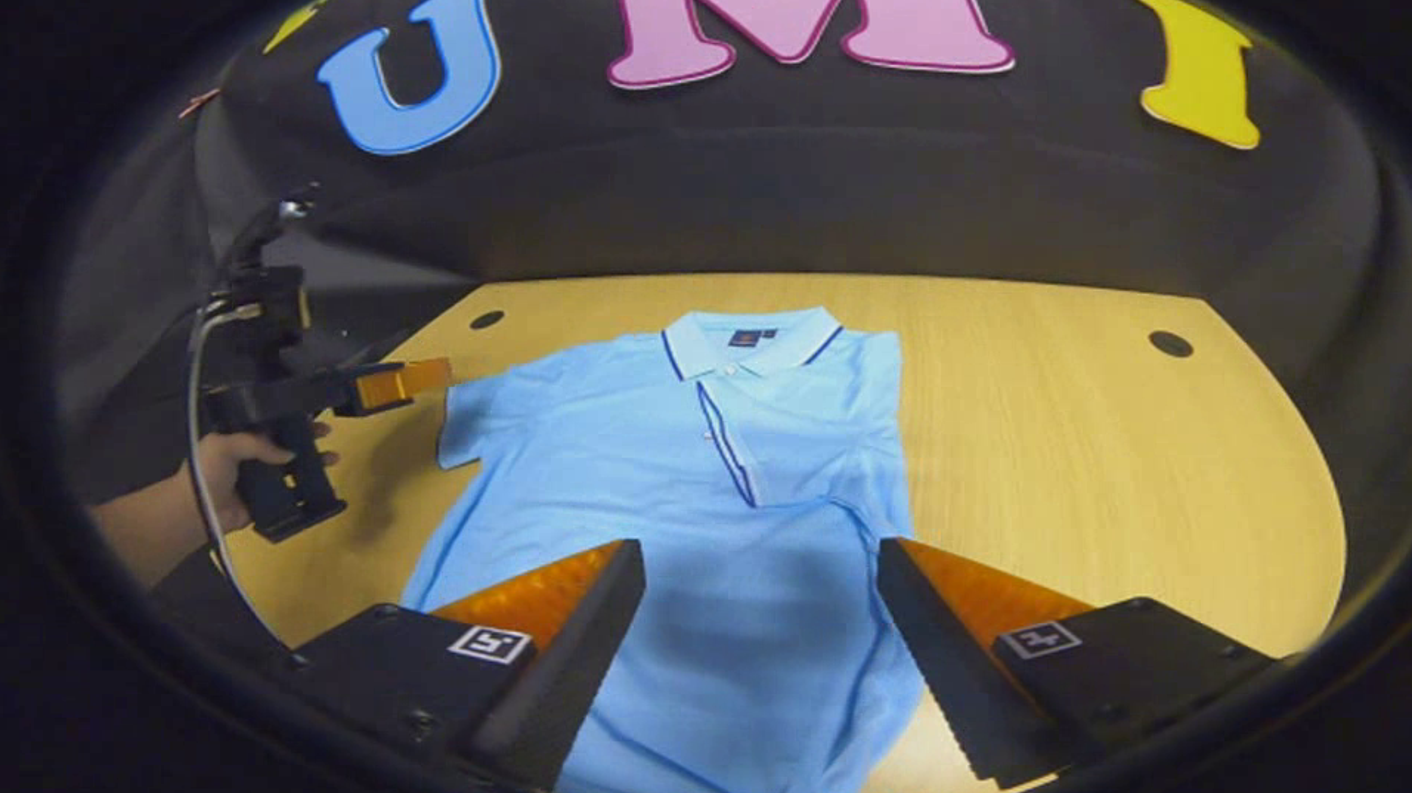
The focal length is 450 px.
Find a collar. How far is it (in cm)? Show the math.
Pixel: (807, 327)
Edges: (667, 347), (835, 338)
Size in pixels = sqrt((835 - 667)^2 + (347 - 338)^2) = 168 px
Real size: about 17.5 cm
Distance = focal length * real size / size in pixels = 450 * 17.5 / 168 = 46.9 cm
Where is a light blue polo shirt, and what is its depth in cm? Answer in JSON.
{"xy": [696, 437], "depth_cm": 36.5}
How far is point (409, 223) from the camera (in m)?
0.505
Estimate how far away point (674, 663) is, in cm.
21.2
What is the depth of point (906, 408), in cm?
36.4
